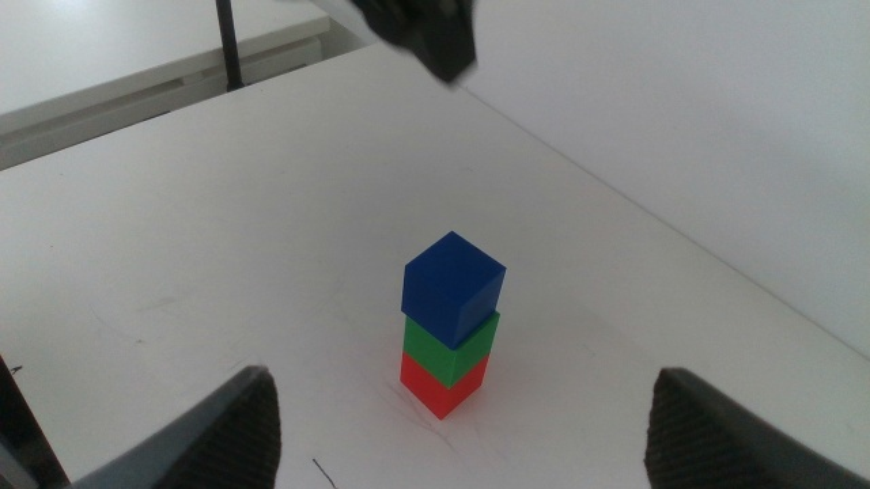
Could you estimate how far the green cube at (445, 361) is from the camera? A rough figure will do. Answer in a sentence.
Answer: I'd say 17 in.
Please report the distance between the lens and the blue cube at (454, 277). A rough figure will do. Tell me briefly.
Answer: Somewhere near 16 in.
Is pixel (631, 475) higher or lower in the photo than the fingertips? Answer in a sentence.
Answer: Pixel (631, 475) is lower in the photo.
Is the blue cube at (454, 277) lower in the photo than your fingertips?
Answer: No.
